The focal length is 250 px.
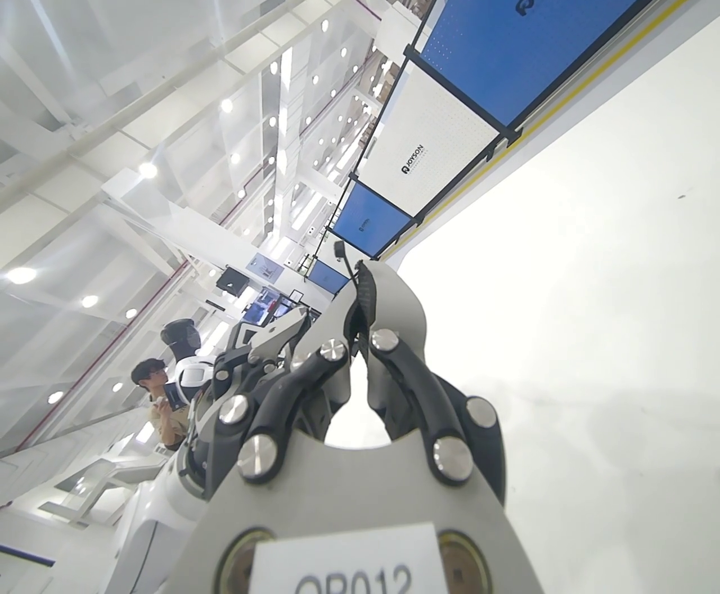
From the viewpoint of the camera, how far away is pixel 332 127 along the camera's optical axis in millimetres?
5399

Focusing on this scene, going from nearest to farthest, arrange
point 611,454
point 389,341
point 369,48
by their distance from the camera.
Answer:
point 389,341 < point 611,454 < point 369,48

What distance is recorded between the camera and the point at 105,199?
8.417 ft

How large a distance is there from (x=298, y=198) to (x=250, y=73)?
8.457 feet

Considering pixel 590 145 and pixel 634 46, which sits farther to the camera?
pixel 634 46

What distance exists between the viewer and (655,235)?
186mm

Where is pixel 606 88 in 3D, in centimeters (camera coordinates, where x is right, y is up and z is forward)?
(104.5, 86.3, 112.5)

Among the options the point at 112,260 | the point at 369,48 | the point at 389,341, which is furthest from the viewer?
the point at 369,48

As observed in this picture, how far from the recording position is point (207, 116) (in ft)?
10.940

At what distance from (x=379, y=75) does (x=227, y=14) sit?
3129 mm

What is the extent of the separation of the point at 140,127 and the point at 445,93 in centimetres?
319.0

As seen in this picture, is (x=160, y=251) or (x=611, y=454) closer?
(x=611, y=454)

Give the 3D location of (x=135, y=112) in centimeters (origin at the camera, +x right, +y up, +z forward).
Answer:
(-259.3, 182.8, 271.6)

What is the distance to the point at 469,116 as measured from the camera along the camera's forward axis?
1.699 metres

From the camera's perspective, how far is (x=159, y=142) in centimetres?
272.1

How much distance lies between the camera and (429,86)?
5.467 ft

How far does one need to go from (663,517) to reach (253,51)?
15.349ft

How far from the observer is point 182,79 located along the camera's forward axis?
2.939m

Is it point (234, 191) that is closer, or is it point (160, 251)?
point (160, 251)

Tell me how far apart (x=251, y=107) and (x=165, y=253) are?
2.669 meters

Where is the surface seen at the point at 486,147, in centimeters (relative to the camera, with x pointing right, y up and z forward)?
(81.8, 96.3, 181.1)

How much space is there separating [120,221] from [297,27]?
3491mm

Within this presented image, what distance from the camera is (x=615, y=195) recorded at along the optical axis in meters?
0.232
